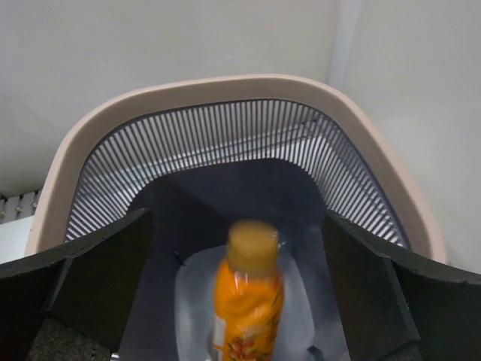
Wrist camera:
Prompt: Which way should the gripper move sideways to get away from the gold cap at column 252, row 238, left or right?
Response: Left.

Prompt: If the gripper travels 11 cm the way it's pointing, do its fingertips stop short of the point level with the gold cap at column 252, row 238? Reply YES or NO.
Response: NO.

Prompt: Is the orange bottle out of reach for the gripper fingertips if they can only go 20 cm in a straight line? Reply YES or NO.
Response: NO.

